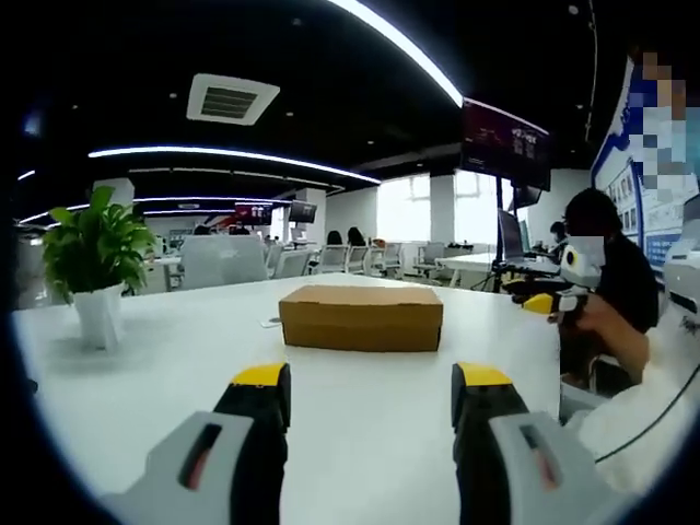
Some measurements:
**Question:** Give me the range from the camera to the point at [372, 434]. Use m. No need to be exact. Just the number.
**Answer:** 0.2

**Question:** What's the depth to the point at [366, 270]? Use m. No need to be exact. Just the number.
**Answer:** 4.5

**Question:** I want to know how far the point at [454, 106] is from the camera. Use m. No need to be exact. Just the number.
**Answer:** 2.5

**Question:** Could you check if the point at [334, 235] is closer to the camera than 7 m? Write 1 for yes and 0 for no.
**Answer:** 1

